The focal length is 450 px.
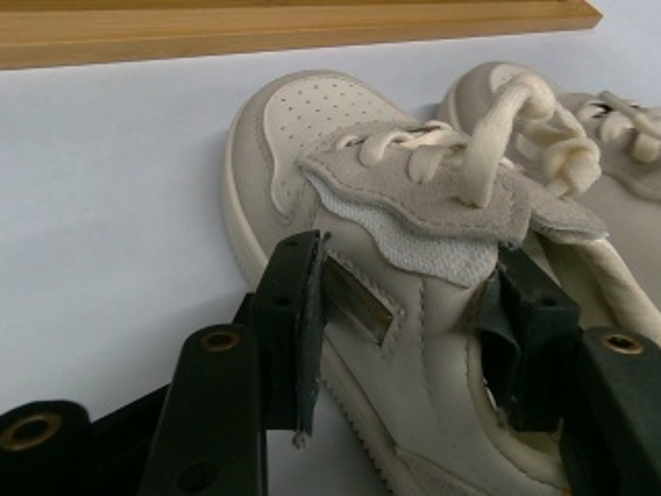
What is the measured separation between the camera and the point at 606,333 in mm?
66

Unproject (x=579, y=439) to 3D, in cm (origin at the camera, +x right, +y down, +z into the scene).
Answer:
(3.8, 2.9, 6.6)

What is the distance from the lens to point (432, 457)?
0.09 meters

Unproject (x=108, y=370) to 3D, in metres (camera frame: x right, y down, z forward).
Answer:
(-0.058, 0.032, 0.121)

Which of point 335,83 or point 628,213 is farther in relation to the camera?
point 335,83

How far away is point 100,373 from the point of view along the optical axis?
120 millimetres

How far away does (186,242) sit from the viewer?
0.15 meters

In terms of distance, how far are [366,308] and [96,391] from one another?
0.08m

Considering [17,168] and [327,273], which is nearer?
[327,273]

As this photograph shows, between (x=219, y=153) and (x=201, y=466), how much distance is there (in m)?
0.14

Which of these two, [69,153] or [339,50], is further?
[339,50]

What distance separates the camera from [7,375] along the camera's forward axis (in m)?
0.12

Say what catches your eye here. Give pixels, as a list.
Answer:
- shoe (333, 133)

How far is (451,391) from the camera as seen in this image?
0.254 ft

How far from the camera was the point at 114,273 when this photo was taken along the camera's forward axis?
0.445 ft

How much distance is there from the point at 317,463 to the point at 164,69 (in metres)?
0.16

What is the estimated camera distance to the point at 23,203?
0.463 feet

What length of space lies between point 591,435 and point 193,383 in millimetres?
57
